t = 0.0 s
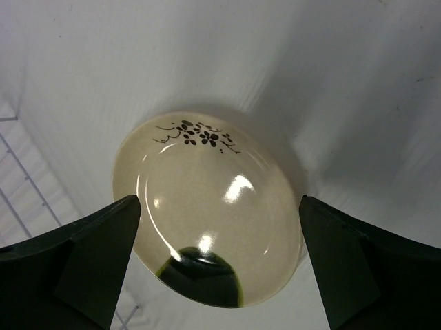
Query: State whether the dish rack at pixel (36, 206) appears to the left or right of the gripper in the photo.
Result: Left.
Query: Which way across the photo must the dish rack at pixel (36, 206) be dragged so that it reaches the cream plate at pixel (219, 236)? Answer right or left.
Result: Right.
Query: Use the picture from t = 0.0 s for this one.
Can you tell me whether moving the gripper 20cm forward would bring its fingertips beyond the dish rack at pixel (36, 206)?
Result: Yep.
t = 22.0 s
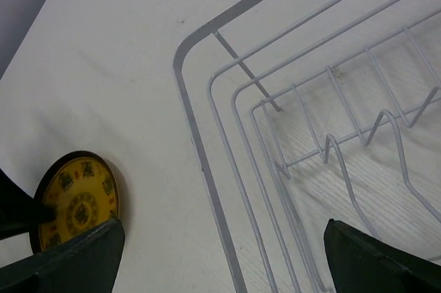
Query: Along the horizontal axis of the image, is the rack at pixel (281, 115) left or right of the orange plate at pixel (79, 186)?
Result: Right.
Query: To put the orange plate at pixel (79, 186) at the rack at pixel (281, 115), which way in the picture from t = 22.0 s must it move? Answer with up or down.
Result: Up.
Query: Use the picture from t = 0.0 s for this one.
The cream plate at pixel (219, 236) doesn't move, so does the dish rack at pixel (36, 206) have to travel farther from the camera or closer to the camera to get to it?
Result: Closer.
